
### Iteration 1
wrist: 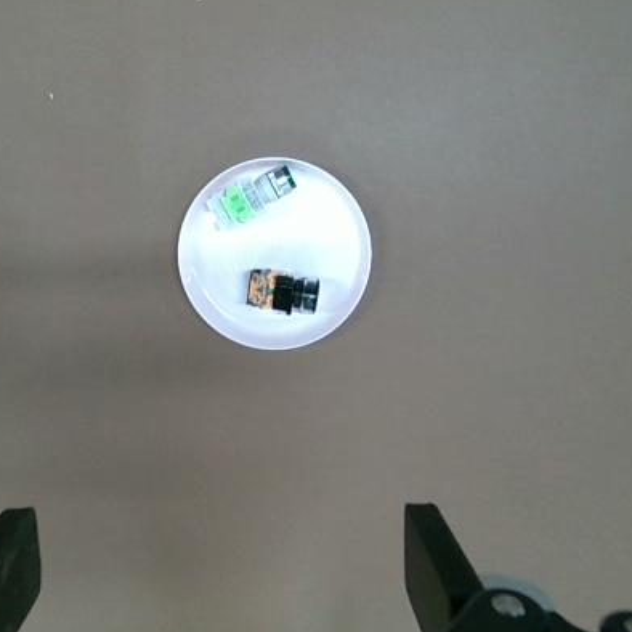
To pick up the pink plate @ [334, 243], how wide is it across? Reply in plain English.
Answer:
Looks like 18.8 cm.

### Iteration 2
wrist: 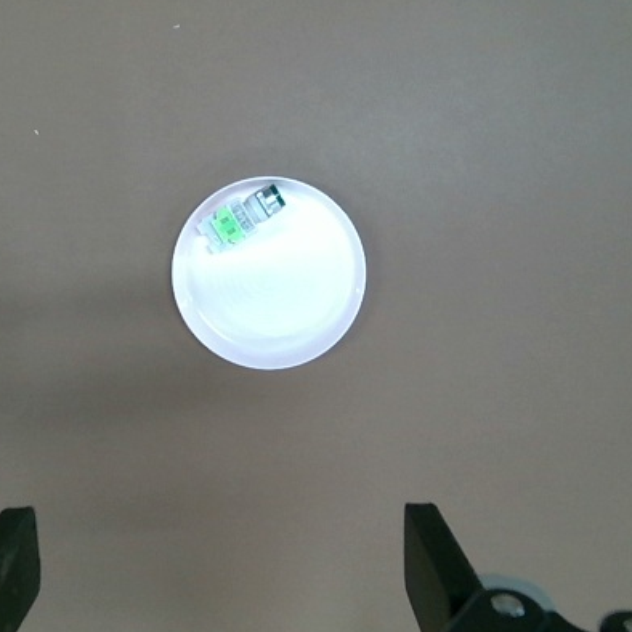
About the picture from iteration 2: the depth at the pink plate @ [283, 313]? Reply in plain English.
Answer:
Estimated at 61.0 cm.
